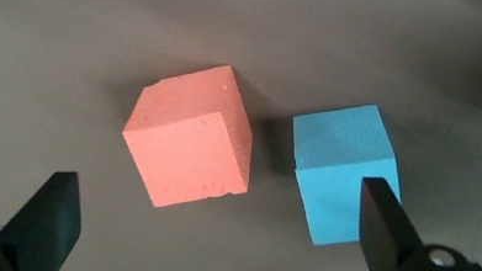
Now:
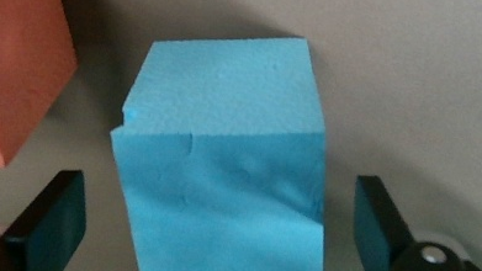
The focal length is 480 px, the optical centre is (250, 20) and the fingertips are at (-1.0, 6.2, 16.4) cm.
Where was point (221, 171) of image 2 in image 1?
[347, 184]
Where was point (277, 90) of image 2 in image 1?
[367, 138]
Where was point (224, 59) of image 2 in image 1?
[335, 123]
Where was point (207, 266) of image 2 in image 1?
[342, 232]
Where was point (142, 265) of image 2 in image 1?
[312, 235]
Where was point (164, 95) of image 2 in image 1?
[312, 148]
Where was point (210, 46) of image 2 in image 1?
[325, 115]
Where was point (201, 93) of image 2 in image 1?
[330, 144]
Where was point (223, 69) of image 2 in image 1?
[336, 129]
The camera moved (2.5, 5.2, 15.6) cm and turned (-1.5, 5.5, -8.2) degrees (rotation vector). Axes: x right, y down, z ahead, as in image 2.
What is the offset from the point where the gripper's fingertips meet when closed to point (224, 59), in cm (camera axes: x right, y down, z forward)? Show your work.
In image 1: (335, 123)
Lens distortion: small
Without the rotation = (335, 123) rotated by (1.5, -5.5, 8.2) degrees = (274, 117)
Parallax in y = 117 - 59 = 58 px
Pixels from centre = 117 - 20 = 97 px
Depth = (focal length · move down - pixels from centre · move ahead) / parallax = (480 · 5.2 - 97 · 15.6) / 58 = (2496 - 1513.2) / 58 = 982.8 / 58 = 16.9 cm
Right of the camera = (x - centre x) · depth / focal length = (224 - 250) · 16.9 / 480 = -0.9 cm
Down from the camera = (y - centre y) · depth / focal length = (59 - 20) · 16.9 / 480 = 1.4 cm
From the fingertips = (right, down, depth) - fingertips = (-0.9, 1.4, 16.9) - (-1.0, 6.2, 16.4) = (0.1, -4.8, 0.5) cm
Between the fingers? no
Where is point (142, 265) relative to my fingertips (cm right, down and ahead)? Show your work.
In image 1: (312, 235)
Lens distortion: small
Without the rotation = (312, 235) rotated by (1.5, -5.5, 8.2) degrees = (235, 222)
Parallax in x = 235 - 142 = 93 px
Pixels from centre = 235 - 250 = -15 px
Depth = (focal length · move right - pixels from centre · move ahead) / parallax = (480 · 2.5 - (-15) · 15.6) / 93 = (1200 - (-234)) / 93 = 1434 / 93 = 15.4 cm
Right of the camera = (x - centre x) · depth / focal length = (142 - 250) · 15.4 / 480 = -3.5 cm
Down from the camera = (y - centre y) · depth / focal length = (265 - 20) · 15.4 / 480 = 7.9 cm
From the fingertips = (right, down, depth) - fingertips = (-3.5, 7.9, 15.4) - (-1.0, 6.2, 16.4) = (-2.5, 1.7, -1.0) cm
Between the fingers? maybe
